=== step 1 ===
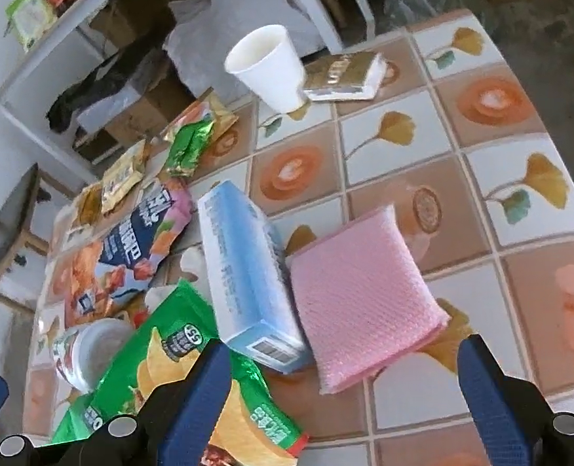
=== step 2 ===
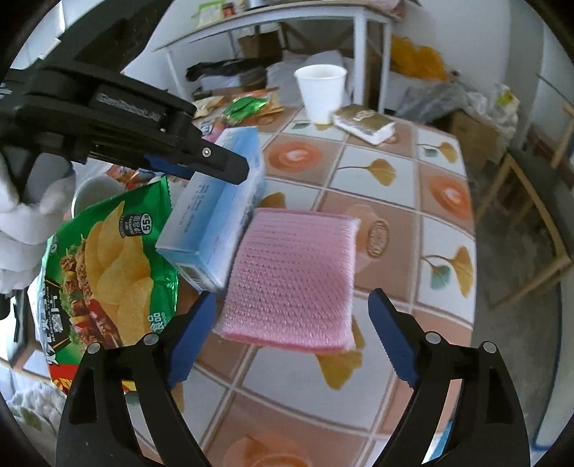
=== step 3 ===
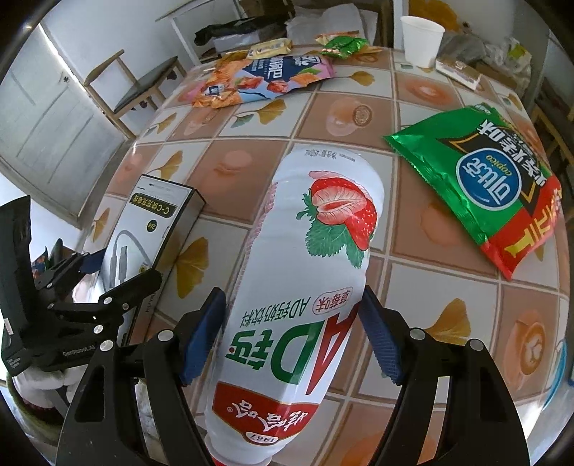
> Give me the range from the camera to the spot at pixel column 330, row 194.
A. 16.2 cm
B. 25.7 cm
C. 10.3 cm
C
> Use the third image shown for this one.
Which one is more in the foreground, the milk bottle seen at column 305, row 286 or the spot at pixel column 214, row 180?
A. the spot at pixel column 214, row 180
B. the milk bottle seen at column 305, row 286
B
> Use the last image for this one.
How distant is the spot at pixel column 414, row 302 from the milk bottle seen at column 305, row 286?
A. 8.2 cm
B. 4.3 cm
A
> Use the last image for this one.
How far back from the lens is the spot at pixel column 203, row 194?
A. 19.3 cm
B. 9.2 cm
A
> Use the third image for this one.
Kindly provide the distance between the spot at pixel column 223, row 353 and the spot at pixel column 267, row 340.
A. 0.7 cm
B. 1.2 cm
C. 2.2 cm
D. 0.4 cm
C
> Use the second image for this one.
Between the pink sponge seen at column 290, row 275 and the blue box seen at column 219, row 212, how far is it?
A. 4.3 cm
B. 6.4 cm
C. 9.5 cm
B
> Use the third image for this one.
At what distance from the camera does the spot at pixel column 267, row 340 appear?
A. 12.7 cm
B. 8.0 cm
B
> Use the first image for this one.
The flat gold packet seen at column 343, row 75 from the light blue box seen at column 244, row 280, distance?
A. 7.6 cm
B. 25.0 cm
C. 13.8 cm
B
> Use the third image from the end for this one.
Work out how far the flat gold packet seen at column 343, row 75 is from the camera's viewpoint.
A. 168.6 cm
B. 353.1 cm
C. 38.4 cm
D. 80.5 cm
C
